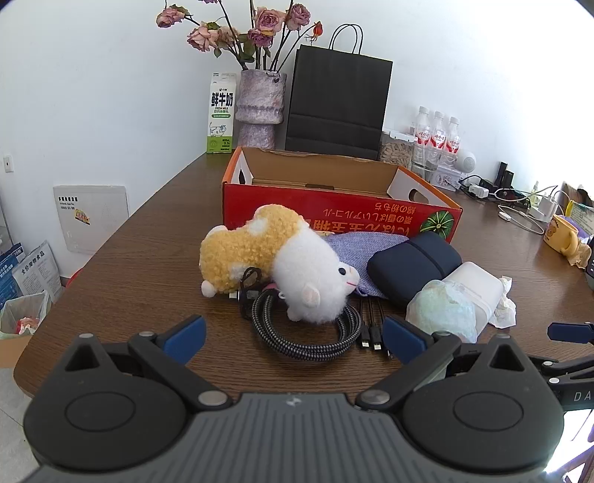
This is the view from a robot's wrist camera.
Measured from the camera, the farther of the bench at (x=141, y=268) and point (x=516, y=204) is point (x=516, y=204).
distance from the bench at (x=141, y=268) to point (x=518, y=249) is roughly 658 millimetres
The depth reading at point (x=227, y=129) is 697 millimetres.
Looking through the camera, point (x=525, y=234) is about 537 millimetres away.
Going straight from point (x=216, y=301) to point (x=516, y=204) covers 1059 millimetres.
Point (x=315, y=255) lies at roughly 217 millimetres from the camera.
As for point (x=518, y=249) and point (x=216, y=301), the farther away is point (x=518, y=249).
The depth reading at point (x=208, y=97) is 726 millimetres.
